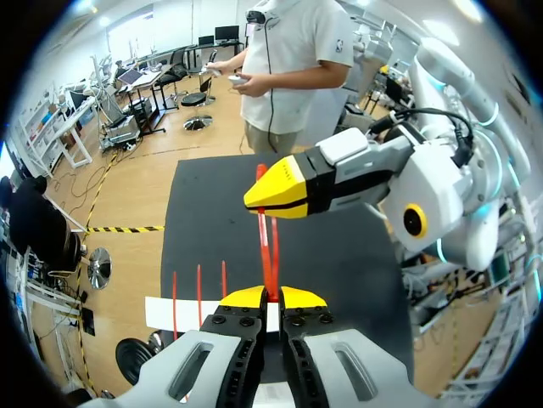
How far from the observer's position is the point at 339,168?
0.11 m

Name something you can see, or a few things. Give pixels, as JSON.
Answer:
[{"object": "tape", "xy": [274, 257]}]

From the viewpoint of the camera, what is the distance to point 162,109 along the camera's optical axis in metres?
2.04

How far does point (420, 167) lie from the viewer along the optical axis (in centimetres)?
9.1

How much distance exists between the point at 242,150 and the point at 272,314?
1.72 metres

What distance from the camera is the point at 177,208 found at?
18.54 inches

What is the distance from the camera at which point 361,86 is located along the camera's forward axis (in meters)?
1.64

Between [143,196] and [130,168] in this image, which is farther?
[130,168]

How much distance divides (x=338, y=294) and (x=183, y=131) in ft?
7.42

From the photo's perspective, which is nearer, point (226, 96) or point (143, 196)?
point (143, 196)

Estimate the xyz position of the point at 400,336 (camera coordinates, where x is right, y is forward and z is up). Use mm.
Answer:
(378, 340, -380)

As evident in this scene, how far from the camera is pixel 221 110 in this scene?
213.9 centimetres

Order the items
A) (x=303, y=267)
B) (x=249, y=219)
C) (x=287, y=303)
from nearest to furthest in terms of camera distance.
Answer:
(x=287, y=303), (x=303, y=267), (x=249, y=219)

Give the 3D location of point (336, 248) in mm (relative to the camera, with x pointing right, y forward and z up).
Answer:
(168, 470, -106)

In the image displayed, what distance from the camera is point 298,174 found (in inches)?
4.58

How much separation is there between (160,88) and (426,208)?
9.570 feet

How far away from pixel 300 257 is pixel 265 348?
246mm

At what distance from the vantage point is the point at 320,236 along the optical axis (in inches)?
19.03
